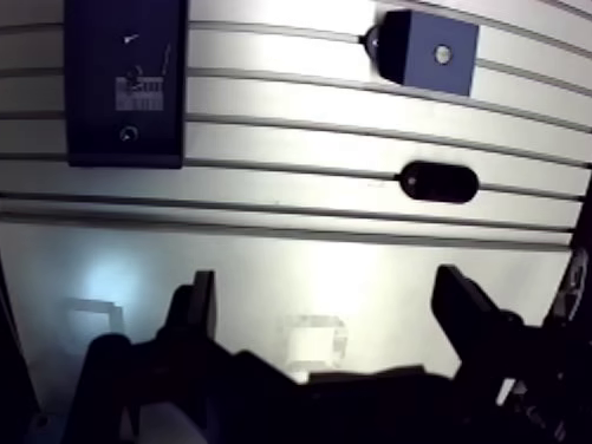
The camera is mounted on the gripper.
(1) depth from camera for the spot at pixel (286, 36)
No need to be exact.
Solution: 44 centimetres
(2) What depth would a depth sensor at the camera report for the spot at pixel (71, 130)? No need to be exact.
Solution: 43 centimetres
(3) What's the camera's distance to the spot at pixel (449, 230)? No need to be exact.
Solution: 56 centimetres
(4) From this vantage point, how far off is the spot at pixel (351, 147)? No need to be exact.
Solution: 50 centimetres
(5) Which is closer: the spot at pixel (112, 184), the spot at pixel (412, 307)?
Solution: the spot at pixel (112, 184)
